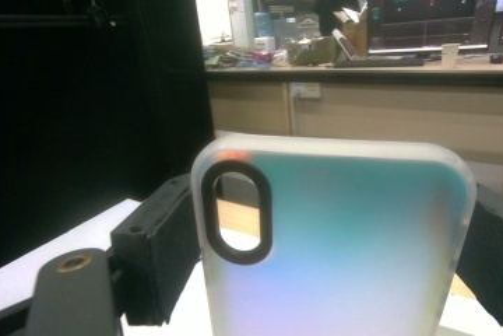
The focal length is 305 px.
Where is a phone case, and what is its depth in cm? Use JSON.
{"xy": [344, 245], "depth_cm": 7.8}
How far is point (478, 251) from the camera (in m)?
0.084
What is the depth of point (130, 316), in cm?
7.5
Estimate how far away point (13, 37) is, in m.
0.945
